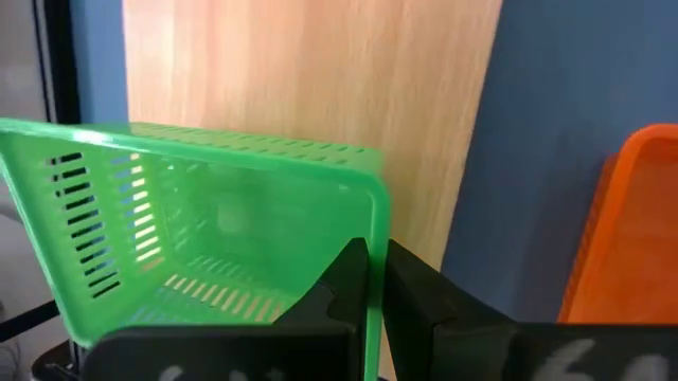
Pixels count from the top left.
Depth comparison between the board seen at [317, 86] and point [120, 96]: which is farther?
point [120, 96]
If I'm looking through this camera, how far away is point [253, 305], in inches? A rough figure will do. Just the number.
7
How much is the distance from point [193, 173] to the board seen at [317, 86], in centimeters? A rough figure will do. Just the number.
8
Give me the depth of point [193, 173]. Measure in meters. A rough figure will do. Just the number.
0.19
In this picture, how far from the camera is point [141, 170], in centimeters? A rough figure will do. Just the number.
18
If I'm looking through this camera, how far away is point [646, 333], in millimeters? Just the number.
35
